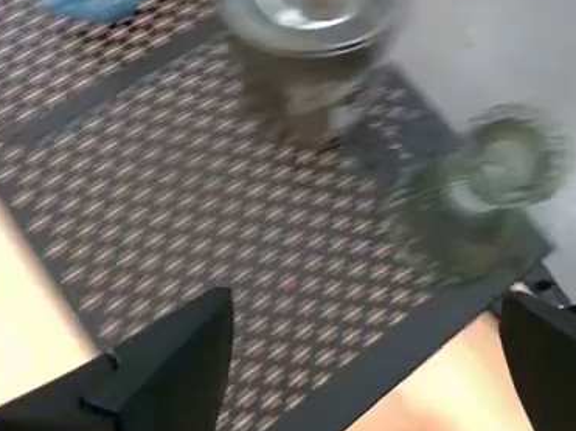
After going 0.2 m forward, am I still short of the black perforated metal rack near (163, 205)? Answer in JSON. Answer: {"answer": false}
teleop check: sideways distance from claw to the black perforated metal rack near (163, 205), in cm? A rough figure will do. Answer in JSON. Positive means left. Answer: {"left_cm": 9}
